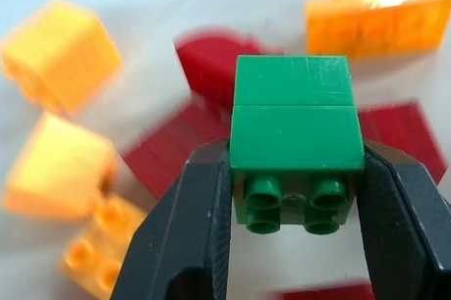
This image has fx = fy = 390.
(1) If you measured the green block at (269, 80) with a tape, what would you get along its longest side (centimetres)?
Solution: 3.0 centimetres.
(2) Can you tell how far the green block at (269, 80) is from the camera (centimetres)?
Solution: 10.1 centimetres.
